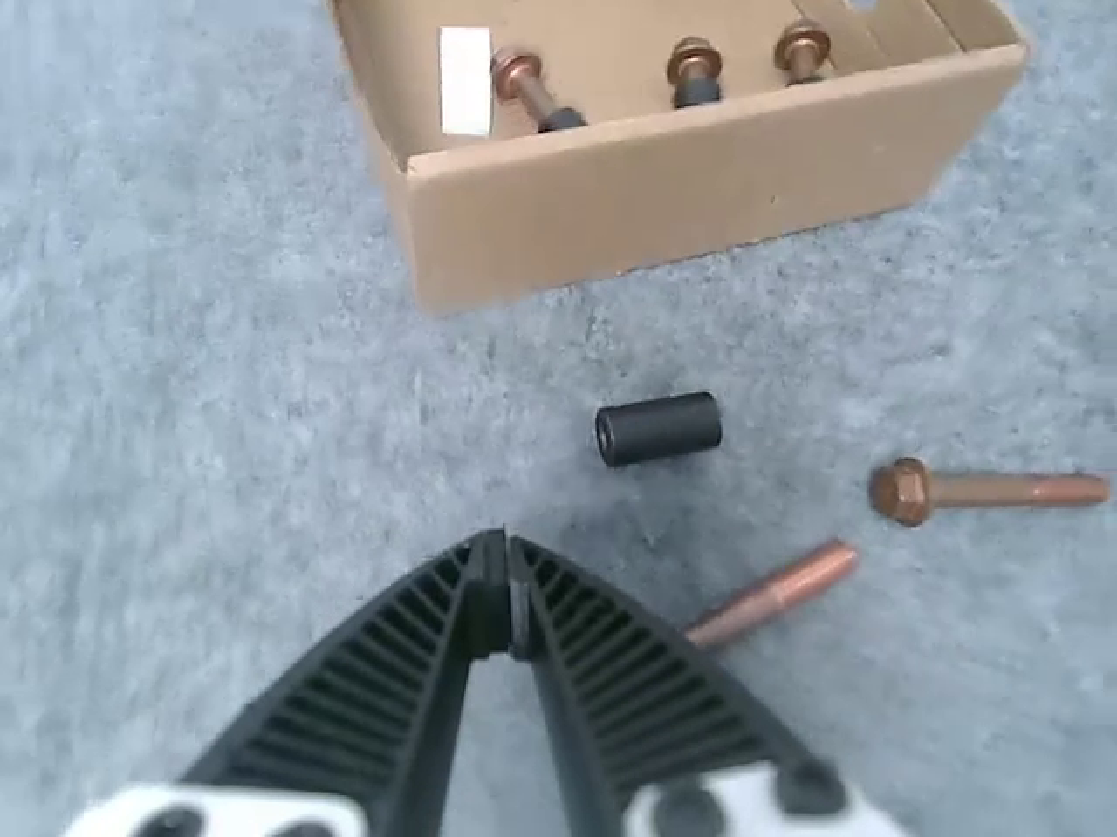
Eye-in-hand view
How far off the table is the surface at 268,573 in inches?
Its height is 0.0 in.
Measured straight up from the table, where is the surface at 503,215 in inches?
It's 1.8 in up.
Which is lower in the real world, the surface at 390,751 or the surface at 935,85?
The surface at 935,85 is lower.
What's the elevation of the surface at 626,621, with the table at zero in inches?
Its height is 4.6 in.
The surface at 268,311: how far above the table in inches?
It's 0.0 in up.
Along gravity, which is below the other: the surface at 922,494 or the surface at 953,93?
It's the surface at 922,494.
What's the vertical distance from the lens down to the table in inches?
It's 8.9 in up.
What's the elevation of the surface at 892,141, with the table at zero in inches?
It's 1.7 in up.
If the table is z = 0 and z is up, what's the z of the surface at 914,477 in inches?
Its height is 0.7 in.
